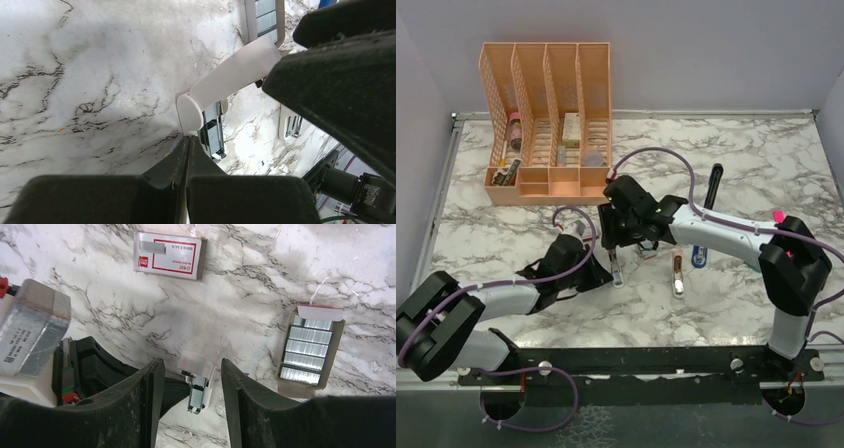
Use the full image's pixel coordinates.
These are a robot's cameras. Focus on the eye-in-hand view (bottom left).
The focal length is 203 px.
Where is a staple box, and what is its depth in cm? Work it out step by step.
Pixel: (168, 257)
Opposite edges: (133, 251), (203, 260)
Apparent size = √((203 − 133)² + (260 − 251)²) = 71 px
Real size ≈ 7.1 cm
Distance from the camera = focal length × real size ÷ apparent size = 203 × 7.1 ÷ 71 = 20.3 cm
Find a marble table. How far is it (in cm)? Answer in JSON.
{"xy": [262, 279], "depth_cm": 18.7}
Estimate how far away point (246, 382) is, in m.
0.096
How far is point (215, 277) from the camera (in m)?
0.199
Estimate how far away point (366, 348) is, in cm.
17.8
